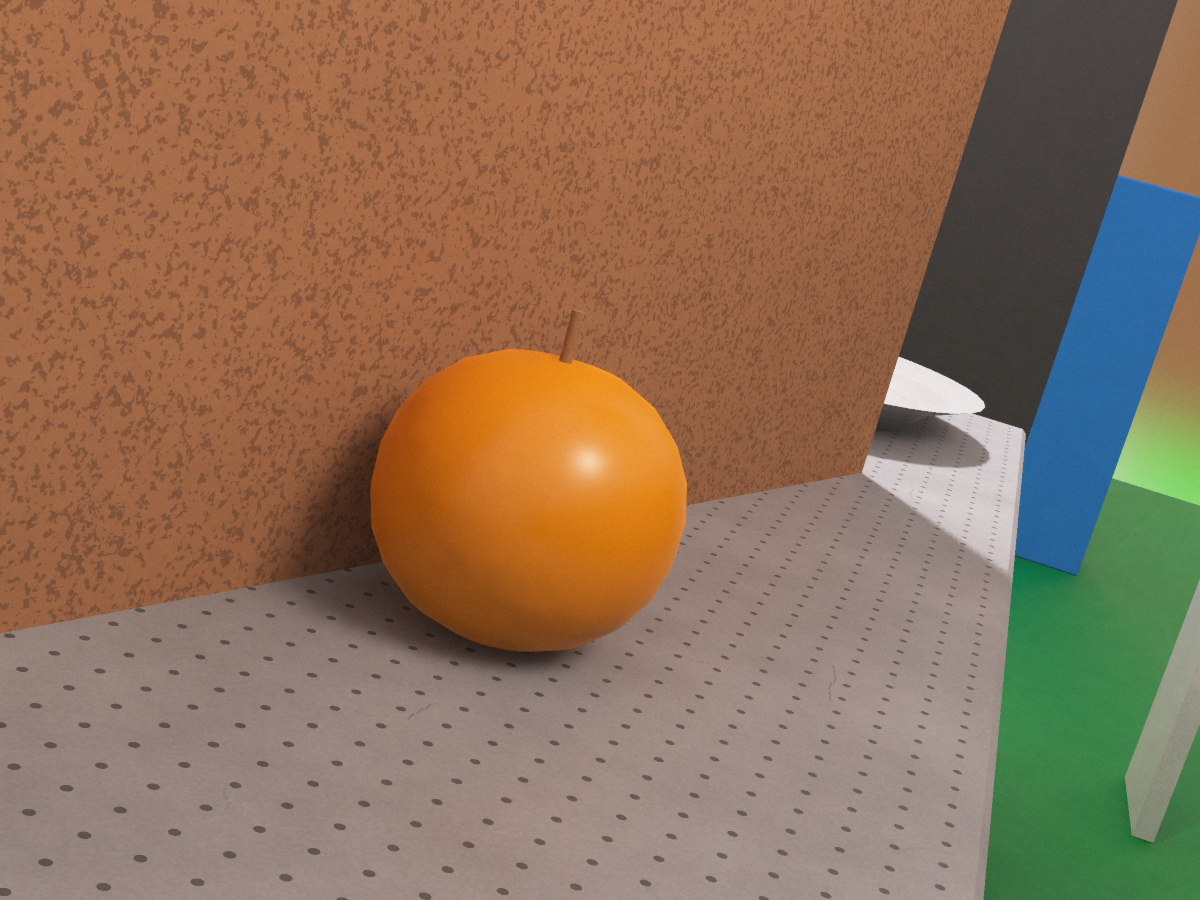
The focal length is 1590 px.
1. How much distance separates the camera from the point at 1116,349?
134.8 in
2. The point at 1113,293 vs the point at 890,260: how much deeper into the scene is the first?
114.5 in
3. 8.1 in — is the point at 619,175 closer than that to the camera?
no
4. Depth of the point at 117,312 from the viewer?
10.1 in
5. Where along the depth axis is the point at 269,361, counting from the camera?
11.4 in
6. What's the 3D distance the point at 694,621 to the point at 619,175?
4.0 in
